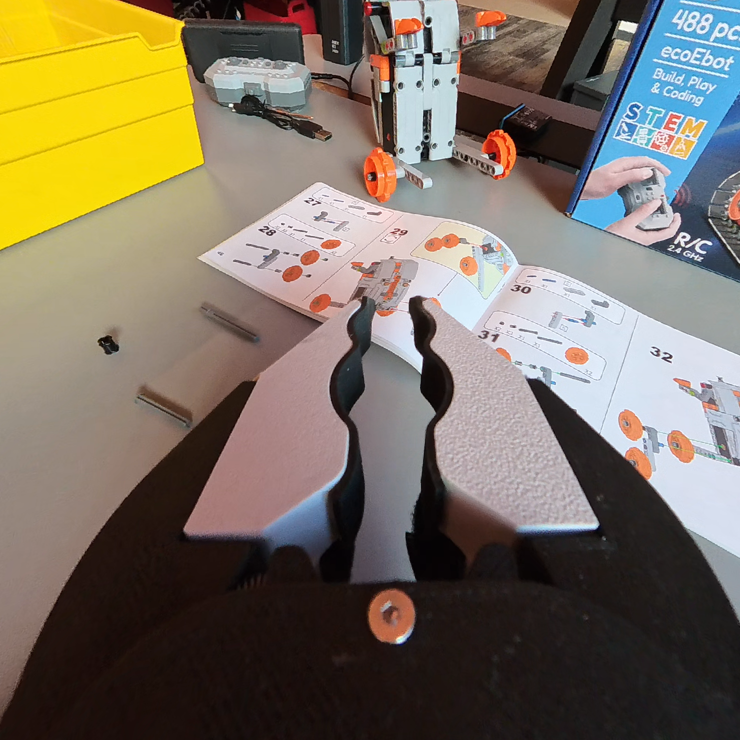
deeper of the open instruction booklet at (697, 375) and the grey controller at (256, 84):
grey controller
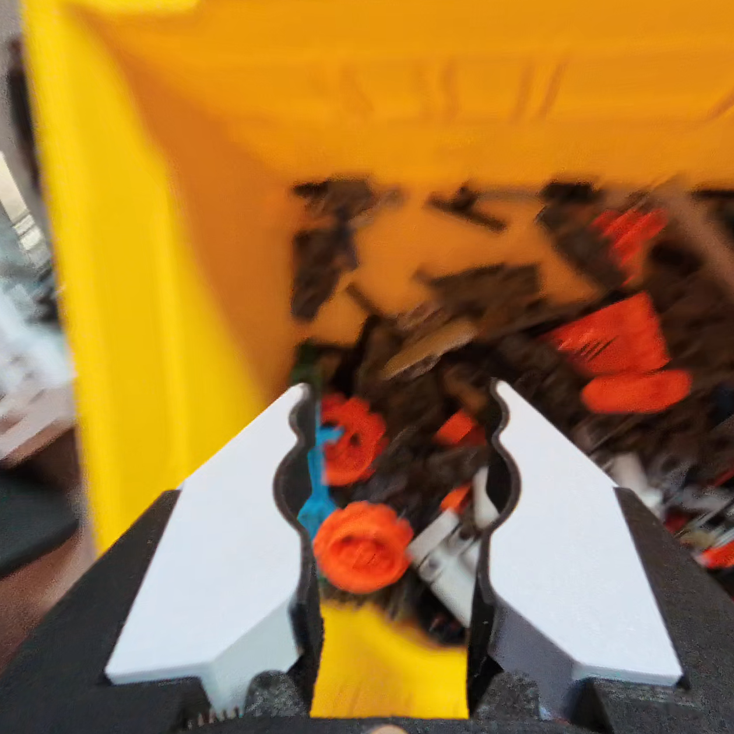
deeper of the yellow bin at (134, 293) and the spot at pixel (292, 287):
spot at pixel (292, 287)
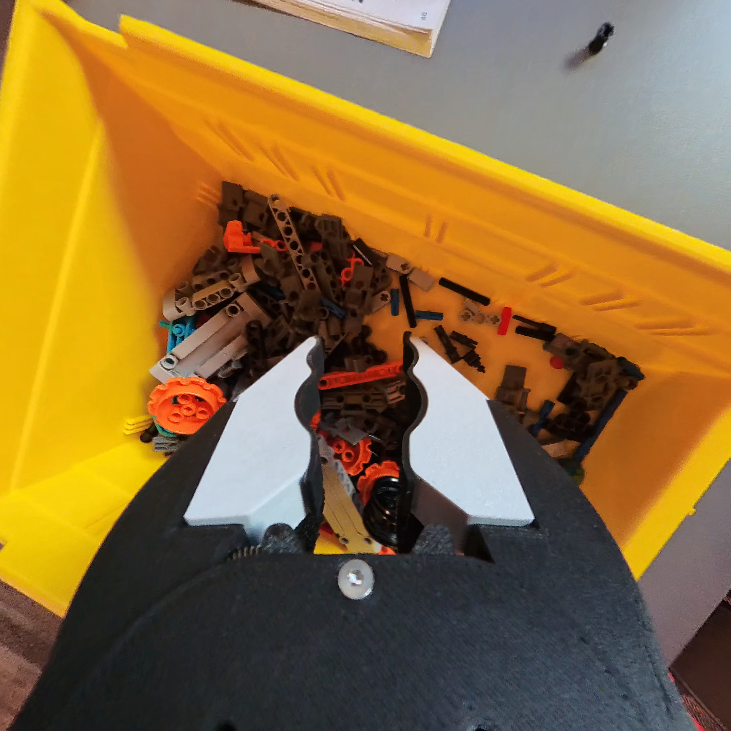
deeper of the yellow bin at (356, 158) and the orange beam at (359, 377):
orange beam
